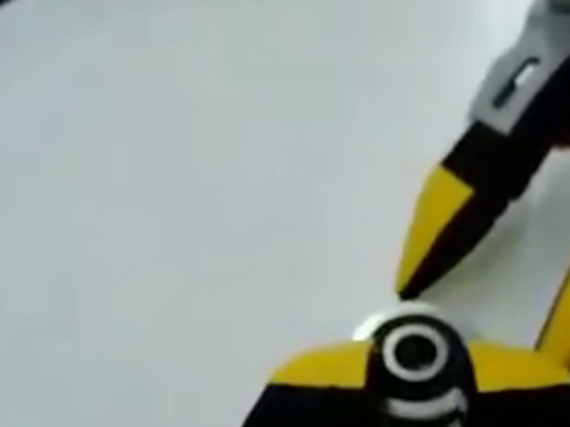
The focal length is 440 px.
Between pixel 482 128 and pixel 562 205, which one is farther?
pixel 562 205

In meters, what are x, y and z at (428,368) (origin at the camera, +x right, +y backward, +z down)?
(0.039, -0.118, 0.046)

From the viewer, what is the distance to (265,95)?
0.907ft

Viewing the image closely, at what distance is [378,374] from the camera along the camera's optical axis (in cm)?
11.3

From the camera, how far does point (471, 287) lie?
0.15 metres

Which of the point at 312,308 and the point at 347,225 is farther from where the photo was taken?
the point at 347,225

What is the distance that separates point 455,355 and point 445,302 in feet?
0.12

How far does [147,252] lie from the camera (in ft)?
0.65

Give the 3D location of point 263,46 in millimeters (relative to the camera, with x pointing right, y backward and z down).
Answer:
(-21, -332, -130)

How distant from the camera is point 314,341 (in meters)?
0.15

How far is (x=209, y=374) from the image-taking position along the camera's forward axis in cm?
15.2

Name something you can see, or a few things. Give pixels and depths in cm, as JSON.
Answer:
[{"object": "wheel", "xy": [420, 351], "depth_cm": 12.5}]

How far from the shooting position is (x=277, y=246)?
18.8 cm

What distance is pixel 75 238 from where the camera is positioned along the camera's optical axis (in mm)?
212

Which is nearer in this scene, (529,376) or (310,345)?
(529,376)

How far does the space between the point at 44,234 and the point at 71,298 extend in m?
0.05

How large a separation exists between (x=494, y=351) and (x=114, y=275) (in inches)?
6.29

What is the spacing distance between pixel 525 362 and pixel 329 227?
0.11m
